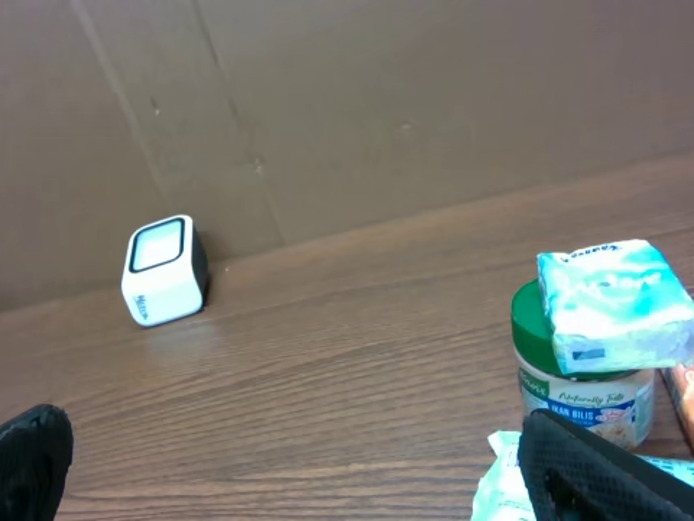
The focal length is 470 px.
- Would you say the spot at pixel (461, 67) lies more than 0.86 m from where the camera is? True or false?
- false
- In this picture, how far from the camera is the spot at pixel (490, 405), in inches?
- 12.6 in
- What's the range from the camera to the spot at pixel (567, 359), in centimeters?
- 21.0 cm
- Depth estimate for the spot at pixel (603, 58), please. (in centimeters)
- 52.5 cm
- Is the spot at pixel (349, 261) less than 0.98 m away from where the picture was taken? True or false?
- true
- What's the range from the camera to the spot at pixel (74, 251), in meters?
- 0.684 m
